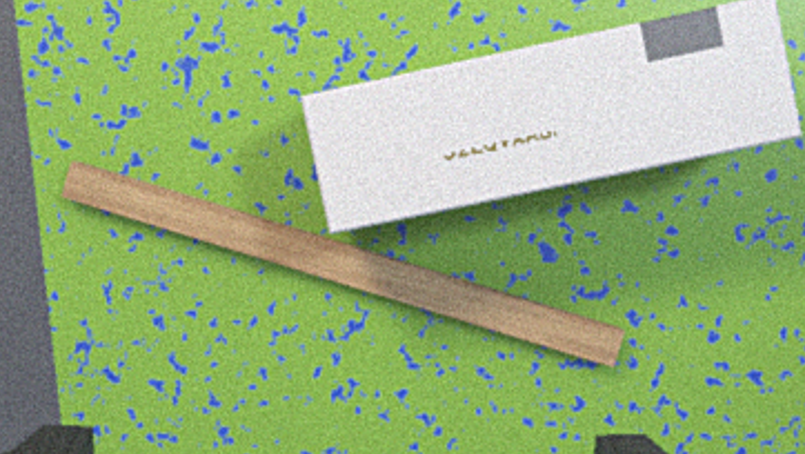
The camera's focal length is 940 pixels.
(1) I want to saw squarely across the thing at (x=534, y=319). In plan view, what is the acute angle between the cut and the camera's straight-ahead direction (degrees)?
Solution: 17
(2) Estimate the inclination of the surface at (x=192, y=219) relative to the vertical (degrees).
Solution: 90
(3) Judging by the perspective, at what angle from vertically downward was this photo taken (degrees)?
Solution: 5
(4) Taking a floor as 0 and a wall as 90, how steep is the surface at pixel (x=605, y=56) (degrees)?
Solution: 0
